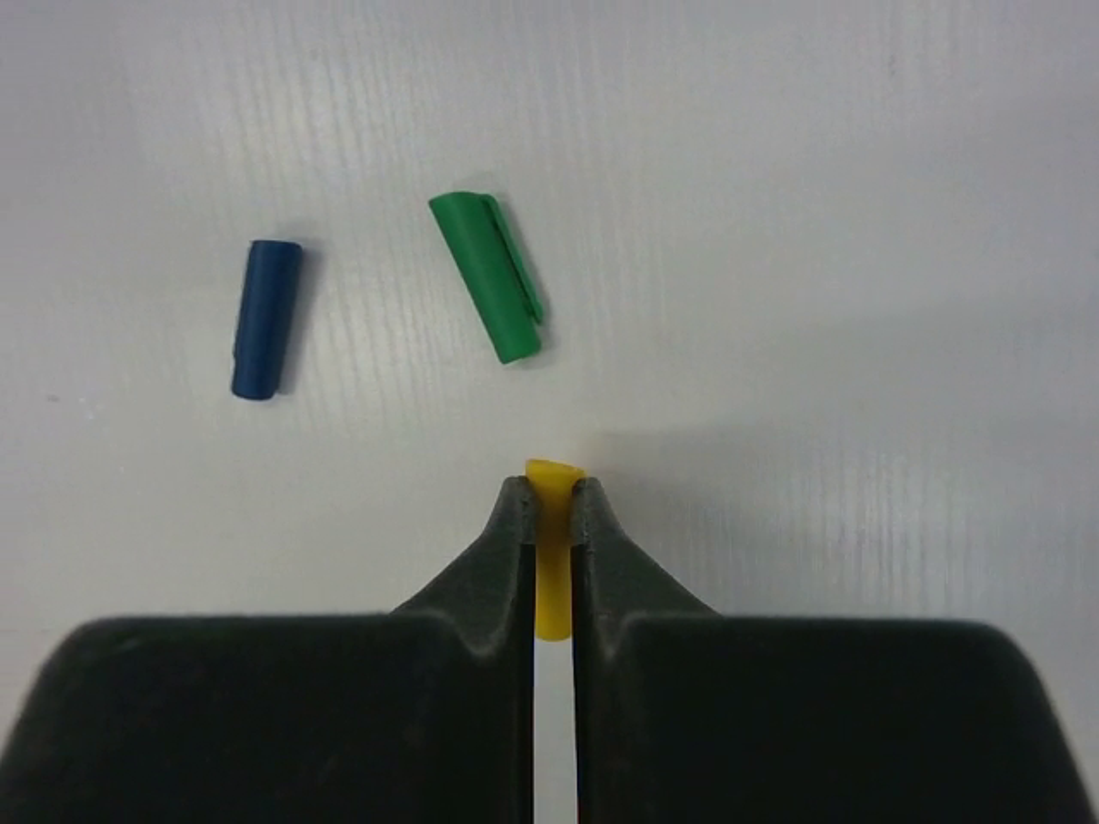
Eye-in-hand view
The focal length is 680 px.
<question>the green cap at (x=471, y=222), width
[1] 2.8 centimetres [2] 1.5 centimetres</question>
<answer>[2] 1.5 centimetres</answer>
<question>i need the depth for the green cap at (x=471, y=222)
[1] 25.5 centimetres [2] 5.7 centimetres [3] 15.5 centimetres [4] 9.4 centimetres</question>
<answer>[3] 15.5 centimetres</answer>
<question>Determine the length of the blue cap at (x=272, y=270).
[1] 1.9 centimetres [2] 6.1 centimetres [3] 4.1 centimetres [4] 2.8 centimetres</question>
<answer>[3] 4.1 centimetres</answer>
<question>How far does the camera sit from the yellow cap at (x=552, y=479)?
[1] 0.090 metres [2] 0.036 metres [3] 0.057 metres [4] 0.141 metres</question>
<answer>[4] 0.141 metres</answer>
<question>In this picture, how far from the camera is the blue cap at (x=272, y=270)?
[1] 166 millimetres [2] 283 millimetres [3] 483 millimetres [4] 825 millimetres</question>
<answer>[1] 166 millimetres</answer>
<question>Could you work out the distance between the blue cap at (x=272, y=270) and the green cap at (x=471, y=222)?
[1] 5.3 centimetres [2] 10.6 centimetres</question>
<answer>[1] 5.3 centimetres</answer>
